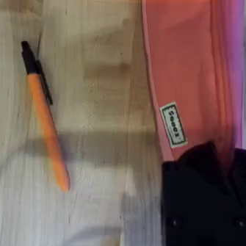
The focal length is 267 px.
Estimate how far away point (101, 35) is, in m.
0.269
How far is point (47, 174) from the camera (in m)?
0.247
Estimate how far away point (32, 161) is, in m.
0.247
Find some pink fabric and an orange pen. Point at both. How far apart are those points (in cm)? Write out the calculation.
Pink fabric: at (189, 73), depth ≈ 20.0 cm
Orange pen: at (45, 128), depth ≈ 24.7 cm
Offset in the image plane ≈ 13.3 cm
Depth offset = 24.7 - 20.0 = 4.7 cm
Straight-line distance = √(offset in the image plane² + depth offset²) = √(13.3² + 4.7²) = 14.1 cm
